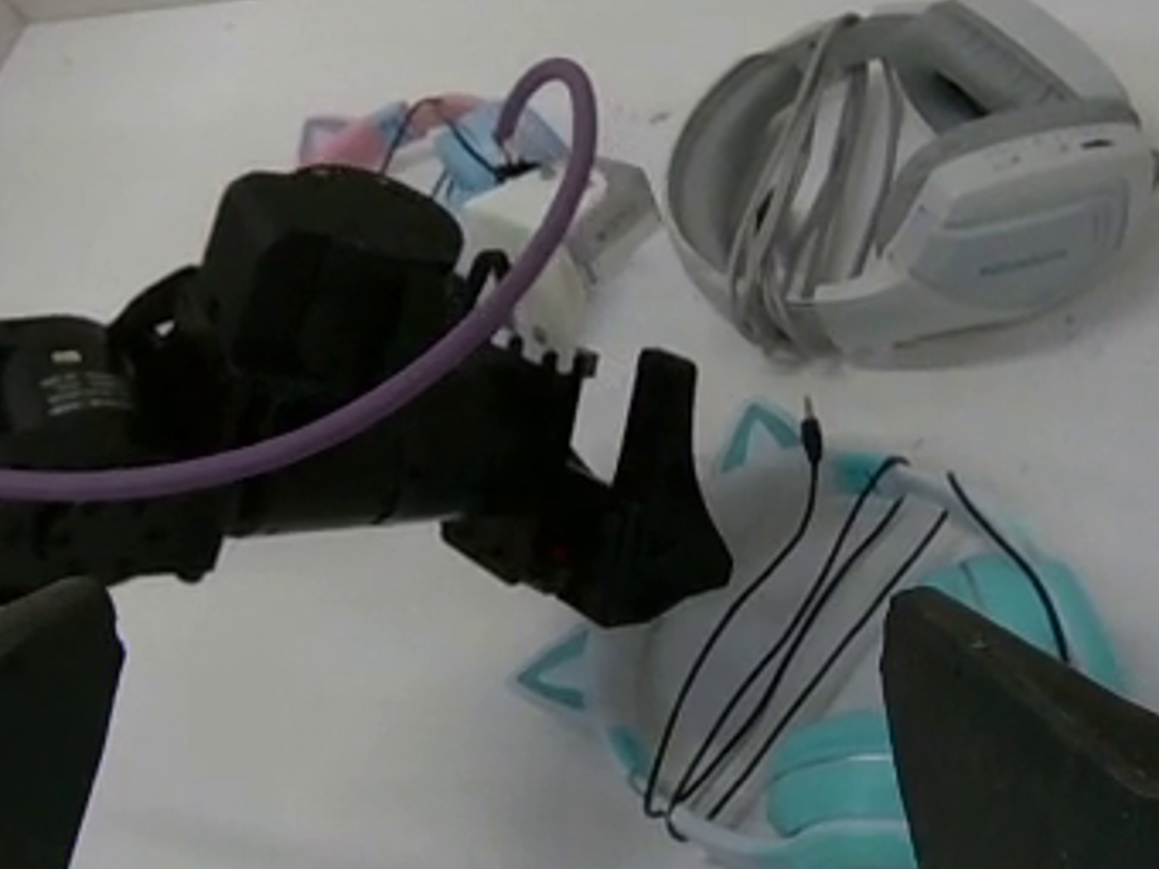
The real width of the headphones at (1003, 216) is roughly 208 mm.
